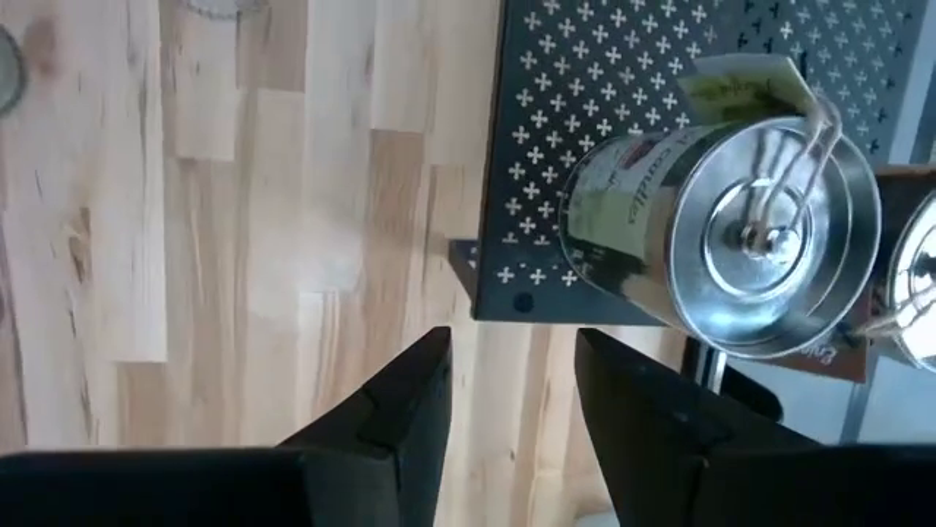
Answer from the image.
Exercise: find the lateral displacement from the fingertips to the silvery tin at pixel 724,234.

0.065 m right

In its own camera frame, must the tool tip rise or drop to point straight at the silvery tin at pixel 724,234?

Up

